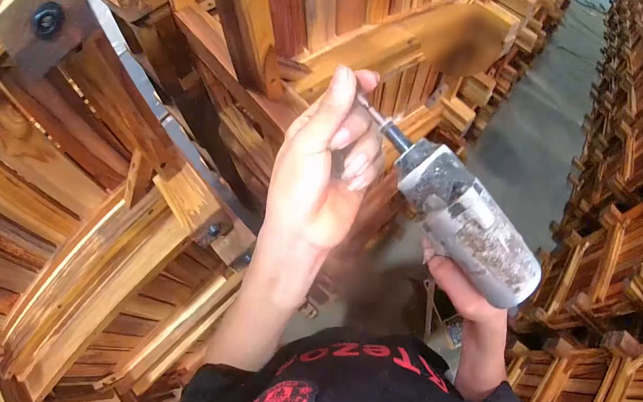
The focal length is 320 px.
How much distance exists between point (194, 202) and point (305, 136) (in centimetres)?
16.2

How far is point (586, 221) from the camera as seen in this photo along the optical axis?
3.907 feet

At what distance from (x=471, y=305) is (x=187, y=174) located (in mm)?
302

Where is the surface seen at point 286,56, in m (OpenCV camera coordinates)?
(-0.046, -0.183, 0.374)

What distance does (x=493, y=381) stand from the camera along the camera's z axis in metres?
0.30

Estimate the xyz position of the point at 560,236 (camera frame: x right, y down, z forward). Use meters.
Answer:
(1.357, 0.198, 1.428)

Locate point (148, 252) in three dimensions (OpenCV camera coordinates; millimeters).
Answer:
(-211, 60, 343)

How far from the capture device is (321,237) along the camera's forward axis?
8.89 inches

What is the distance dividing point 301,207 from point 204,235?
0.487ft

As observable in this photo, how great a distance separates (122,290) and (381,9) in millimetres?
520

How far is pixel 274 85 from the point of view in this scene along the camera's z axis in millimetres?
340

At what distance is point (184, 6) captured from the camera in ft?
1.57

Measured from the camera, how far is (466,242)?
18.5 centimetres

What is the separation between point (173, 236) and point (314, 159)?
0.765 feet

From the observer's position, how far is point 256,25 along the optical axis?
0.26 metres

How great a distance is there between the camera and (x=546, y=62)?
2.11 metres

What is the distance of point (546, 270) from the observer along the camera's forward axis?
1.38 metres
